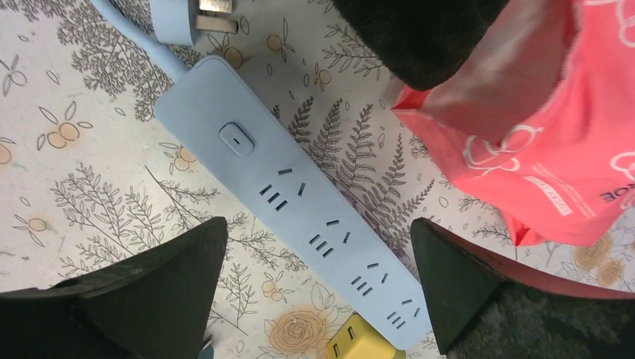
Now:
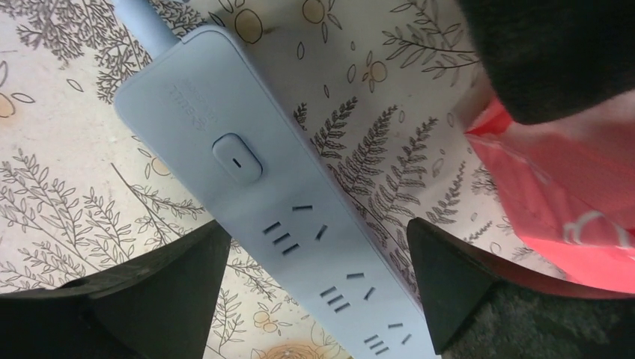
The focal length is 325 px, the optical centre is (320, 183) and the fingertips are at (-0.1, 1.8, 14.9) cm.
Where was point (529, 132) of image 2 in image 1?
[438, 103]
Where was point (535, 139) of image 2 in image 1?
[443, 108]
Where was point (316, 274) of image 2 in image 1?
[303, 224]
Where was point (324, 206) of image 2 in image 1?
[301, 169]
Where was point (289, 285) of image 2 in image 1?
[285, 235]
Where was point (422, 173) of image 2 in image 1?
[371, 146]
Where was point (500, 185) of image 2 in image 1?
[430, 147]
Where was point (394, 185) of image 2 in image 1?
[352, 158]
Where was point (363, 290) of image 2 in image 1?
[341, 235]
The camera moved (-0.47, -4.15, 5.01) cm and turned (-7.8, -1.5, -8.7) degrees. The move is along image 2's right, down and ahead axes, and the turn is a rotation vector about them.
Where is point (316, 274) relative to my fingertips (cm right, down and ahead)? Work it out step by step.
Match in image 1: (303, 224)
Lens distortion: small
Without the rotation = (303, 224) rotated by (7.8, 1.5, 8.7) degrees = (309, 177)
Parallax in y = 177 - 274 = -97 px
Pixels from centre = 177 - 183 = -6 px
Depth = (focal length × move down - pixels from centre × move ahead) / parallax = (325 × (-4.15) - (-6) × 5.01) / (-97) = (-1348.75 - (-30.06)) / (-97) = -1318.69 / (-97) = 13.6 cm
Right of the camera = (x - centre x) × depth / focal length = (316 - 320) × 13.6 / 325 = -0.2 cm
Down from the camera = (y - centre y) × depth / focal length = (274 - 183) × 13.6 / 325 = 3.8 cm
Offset = (right, down, depth) - fingertips = (-0.2, 3.8, 13.6) - (-0.1, 1.8, 14.9) = (-0.1, 2.0, -1.3) cm
Between the fingers? yes
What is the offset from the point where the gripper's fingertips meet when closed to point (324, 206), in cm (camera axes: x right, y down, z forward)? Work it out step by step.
Match in image 1: (301, 169)
Lens distortion: small
Without the rotation = (301, 169) rotated by (7.8, 1.5, 8.7) degrees = (315, 122)
Parallax in y = 122 - 206 = -84 px
Pixels from centre = 122 - 183 = -61 px
Depth = (focal length × move down - pixels from centre × move ahead) / parallax = (325 × (-4.15) - (-61) × 5.01) / (-84) = (-1348.75 - (-305.61)) / (-84) = -1043.14 / (-84) = 12.4 cm
Right of the camera = (x - centre x) × depth / focal length = (324 - 320) × 12.4 / 325 = 0.2 cm
Down from the camera = (y - centre y) × depth / focal length = (206 - 183) × 12.4 / 325 = 0.9 cm
Offset = (right, down, depth) - fingertips = (0.2, 0.9, 12.4) - (-0.1, 1.8, 14.9) = (0.3, -0.9, -2.5) cm
Between the fingers? no
